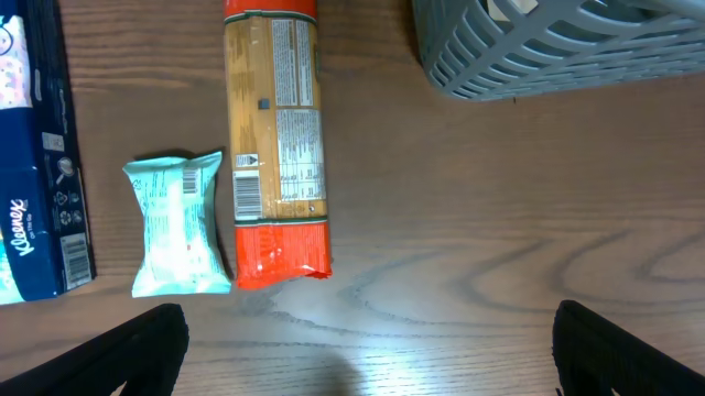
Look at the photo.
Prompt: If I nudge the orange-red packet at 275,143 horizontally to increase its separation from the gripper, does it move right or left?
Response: Left.

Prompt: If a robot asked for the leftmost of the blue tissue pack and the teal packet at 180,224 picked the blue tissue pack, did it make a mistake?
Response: No.

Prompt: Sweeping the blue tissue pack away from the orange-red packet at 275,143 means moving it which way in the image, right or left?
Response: Left.

